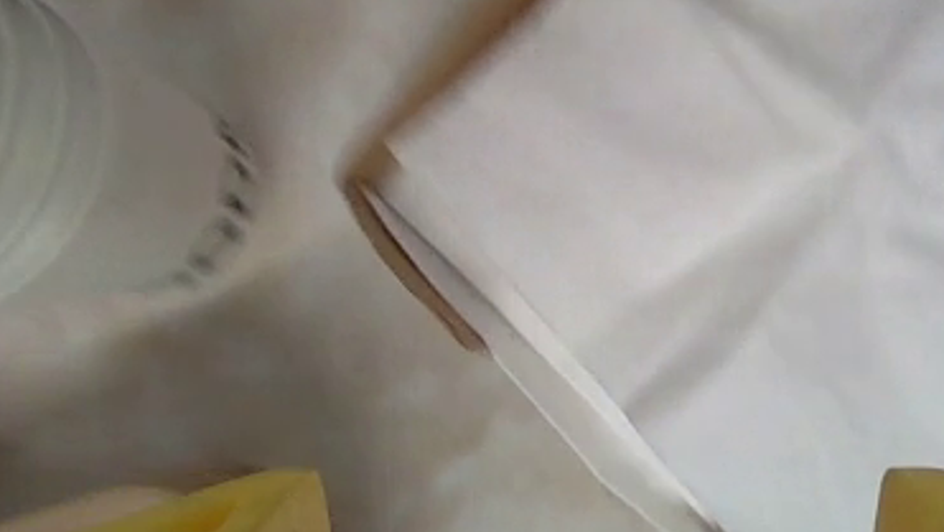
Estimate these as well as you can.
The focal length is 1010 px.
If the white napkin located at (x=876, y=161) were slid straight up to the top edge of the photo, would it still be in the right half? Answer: yes
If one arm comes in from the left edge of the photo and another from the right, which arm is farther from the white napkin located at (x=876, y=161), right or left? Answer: left
